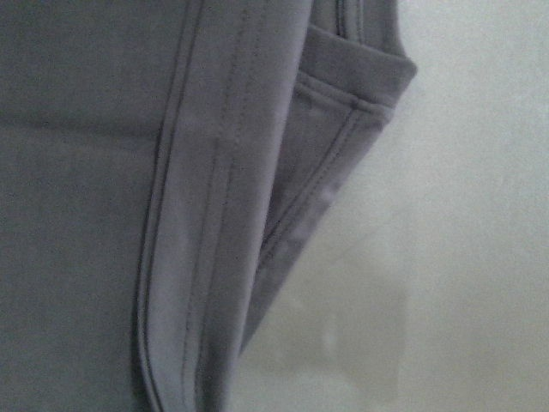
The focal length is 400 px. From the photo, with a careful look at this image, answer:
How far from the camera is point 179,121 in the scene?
0.140m

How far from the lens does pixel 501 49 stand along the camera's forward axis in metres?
0.163

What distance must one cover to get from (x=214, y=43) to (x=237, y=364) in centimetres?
11.6

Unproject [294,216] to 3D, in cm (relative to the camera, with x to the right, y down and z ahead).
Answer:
(0.7, 0.4, 14.7)

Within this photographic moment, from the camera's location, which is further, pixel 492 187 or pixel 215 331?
pixel 492 187

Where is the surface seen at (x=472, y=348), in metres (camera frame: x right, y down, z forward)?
(0.083, 0.061, 0.168)

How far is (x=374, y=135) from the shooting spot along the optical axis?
0.150 meters

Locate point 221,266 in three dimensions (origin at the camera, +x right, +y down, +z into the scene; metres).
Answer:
(-0.019, 0.022, 0.141)

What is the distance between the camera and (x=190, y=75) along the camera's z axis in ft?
0.457

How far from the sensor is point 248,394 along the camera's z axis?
0.150 metres

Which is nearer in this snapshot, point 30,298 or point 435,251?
point 30,298

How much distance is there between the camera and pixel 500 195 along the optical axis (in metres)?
0.167

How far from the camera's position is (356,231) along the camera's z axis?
155 millimetres

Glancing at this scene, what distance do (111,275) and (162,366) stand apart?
0.038 metres

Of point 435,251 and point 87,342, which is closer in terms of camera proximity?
point 87,342

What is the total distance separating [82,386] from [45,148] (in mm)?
86

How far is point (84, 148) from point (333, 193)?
9.0 cm

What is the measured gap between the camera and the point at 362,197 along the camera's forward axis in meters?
0.155

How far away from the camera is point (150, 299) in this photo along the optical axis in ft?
0.467

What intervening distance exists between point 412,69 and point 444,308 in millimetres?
97

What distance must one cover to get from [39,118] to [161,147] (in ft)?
0.133
